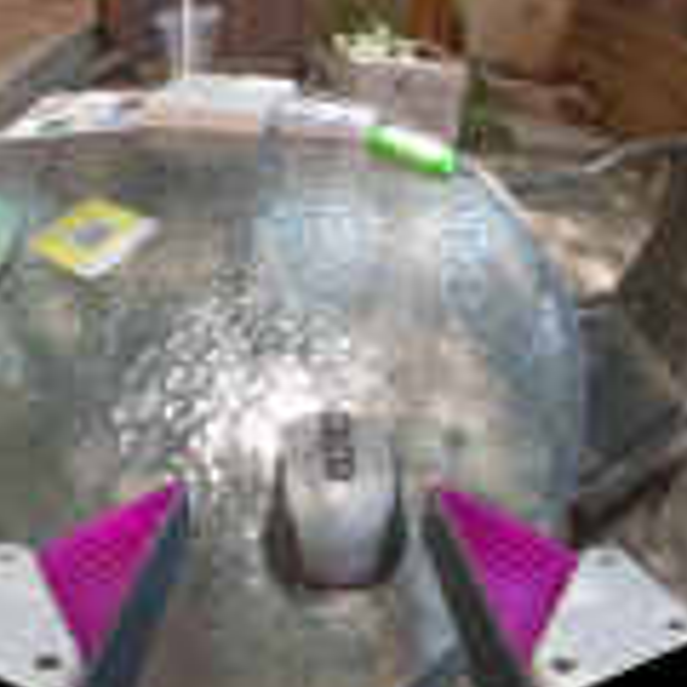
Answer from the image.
Taking depth into account, the point at (369, 529) and the point at (243, 581) are 6.1 centimeters apart.
The estimated distance from the point at (409, 140) to the point at (443, 117) is 143.3 centimeters.
Measured point to point, the point at (449, 317) and the point at (552, 128) are 289.3 centimeters apart.
The point at (426, 31) lies at roughly 194.4 centimeters from the camera.
From the viewpoint of this photo, the point at (449, 317) is 33.1 centimeters away.
Comparing the point at (243, 581) with the point at (443, 117), the nearer to the camera is the point at (243, 581).
